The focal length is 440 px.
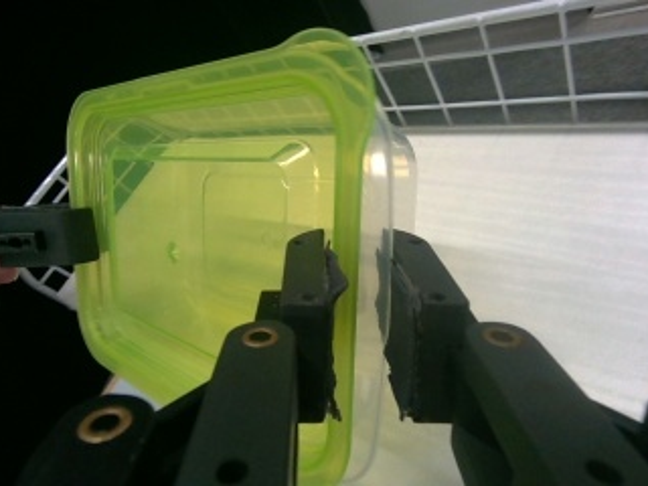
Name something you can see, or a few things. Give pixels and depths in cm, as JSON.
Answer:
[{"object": "container", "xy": [193, 231], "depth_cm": 17.9}]

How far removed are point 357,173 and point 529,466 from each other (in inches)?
2.35

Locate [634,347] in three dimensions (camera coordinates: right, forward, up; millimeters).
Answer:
(94, 133, -31)

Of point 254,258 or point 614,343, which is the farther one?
point 254,258

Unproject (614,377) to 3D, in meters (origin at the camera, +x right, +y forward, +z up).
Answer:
(0.087, 0.132, -0.040)

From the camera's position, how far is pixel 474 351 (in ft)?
0.212

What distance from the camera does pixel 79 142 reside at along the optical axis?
0.591 ft

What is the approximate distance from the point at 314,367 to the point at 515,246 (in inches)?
4.78

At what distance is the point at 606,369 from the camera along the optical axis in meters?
0.134

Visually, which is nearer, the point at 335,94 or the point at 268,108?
the point at 335,94

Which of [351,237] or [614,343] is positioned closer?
[351,237]

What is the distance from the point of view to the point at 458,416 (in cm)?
7.3

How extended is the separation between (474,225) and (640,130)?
0.226ft

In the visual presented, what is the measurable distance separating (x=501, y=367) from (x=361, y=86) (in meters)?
0.060

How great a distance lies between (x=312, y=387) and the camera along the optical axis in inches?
2.98

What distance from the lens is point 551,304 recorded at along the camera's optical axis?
0.497 feet

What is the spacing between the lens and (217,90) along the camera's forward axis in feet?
0.428

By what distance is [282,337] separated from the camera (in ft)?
0.223
